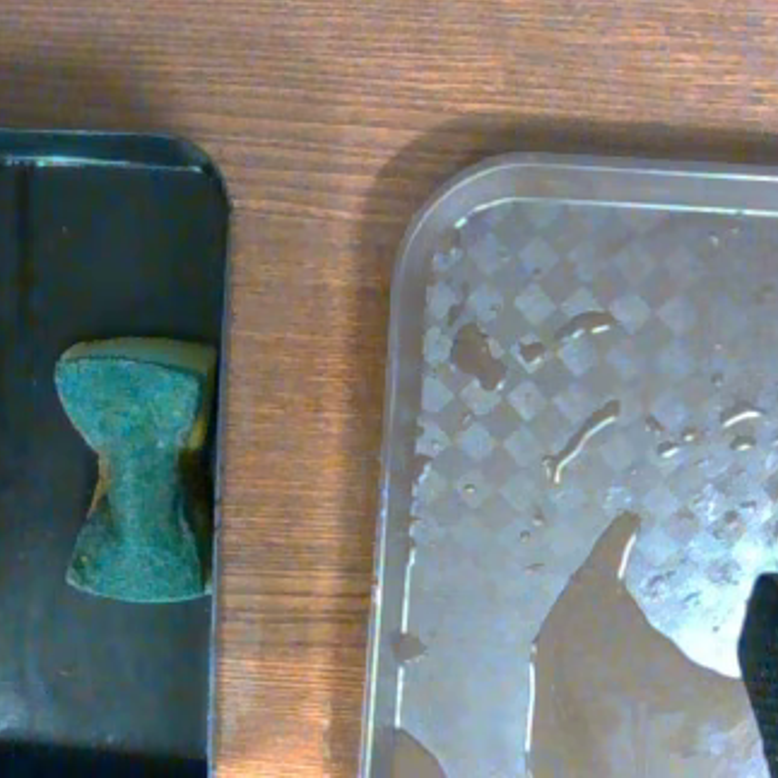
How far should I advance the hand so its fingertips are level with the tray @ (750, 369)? 18.7 cm
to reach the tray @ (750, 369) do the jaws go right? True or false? true
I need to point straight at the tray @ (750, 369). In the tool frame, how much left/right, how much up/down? 14.4 cm to the right, 6.3 cm down
